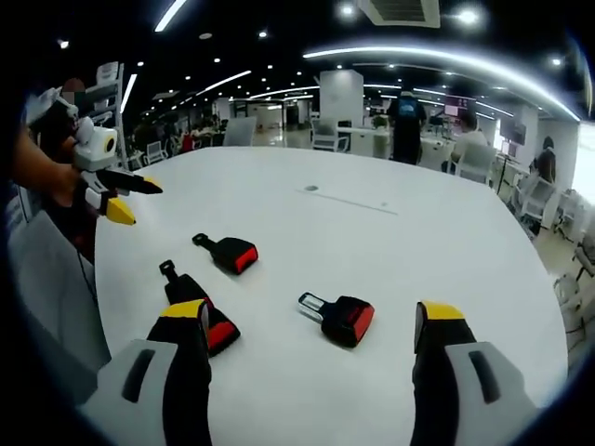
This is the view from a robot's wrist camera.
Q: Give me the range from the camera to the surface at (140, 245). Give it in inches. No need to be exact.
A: 14 in.
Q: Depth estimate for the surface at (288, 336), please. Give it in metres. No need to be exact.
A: 0.20 m.
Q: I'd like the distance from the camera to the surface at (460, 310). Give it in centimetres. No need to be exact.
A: 19 cm.
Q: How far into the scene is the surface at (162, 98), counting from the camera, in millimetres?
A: 4638 mm.
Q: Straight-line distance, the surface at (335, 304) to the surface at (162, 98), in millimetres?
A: 8078 mm.
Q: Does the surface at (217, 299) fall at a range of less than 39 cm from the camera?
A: Yes.
